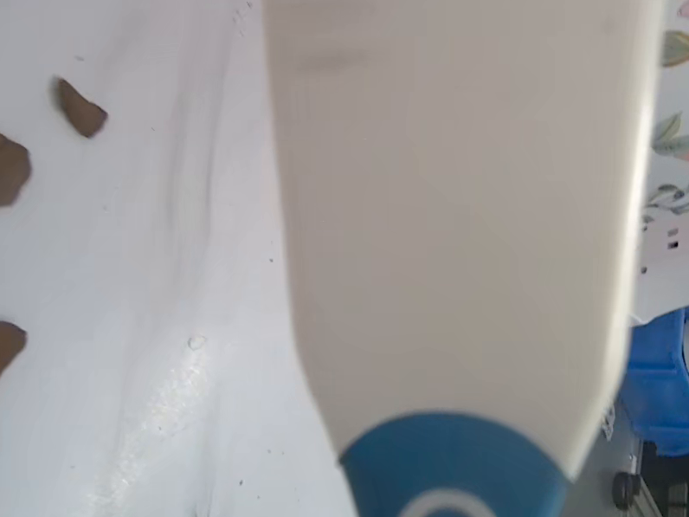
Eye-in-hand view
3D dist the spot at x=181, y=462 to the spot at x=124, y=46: 20.7 cm
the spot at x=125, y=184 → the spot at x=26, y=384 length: 9.9 cm
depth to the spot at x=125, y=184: 32.1 cm
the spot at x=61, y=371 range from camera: 29.0 cm
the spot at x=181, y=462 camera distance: 32.7 cm
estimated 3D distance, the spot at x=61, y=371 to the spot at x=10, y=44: 14.0 cm
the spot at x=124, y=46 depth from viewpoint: 33.0 cm
